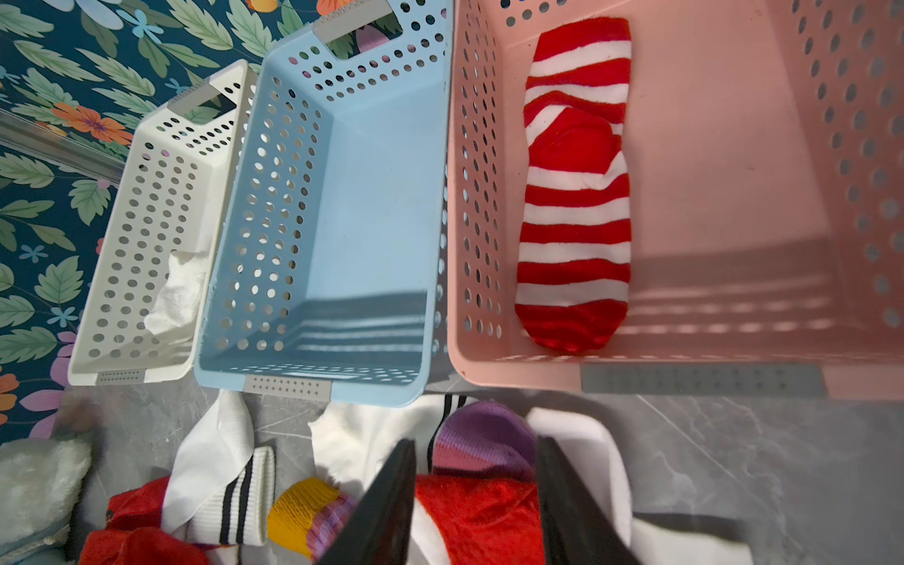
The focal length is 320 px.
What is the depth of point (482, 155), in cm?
23.0
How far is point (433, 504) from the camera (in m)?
0.17
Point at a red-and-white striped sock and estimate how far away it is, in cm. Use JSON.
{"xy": [576, 228], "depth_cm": 22.3}
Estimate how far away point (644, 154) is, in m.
0.23
